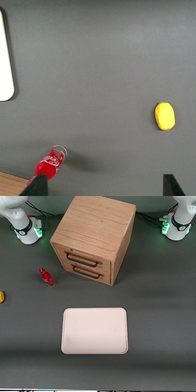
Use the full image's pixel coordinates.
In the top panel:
Operator: For the coke bottle at pixel x=49, y=165, what's the left/right correction for the gripper? Roughly is fine.
Robot: left by 6 in
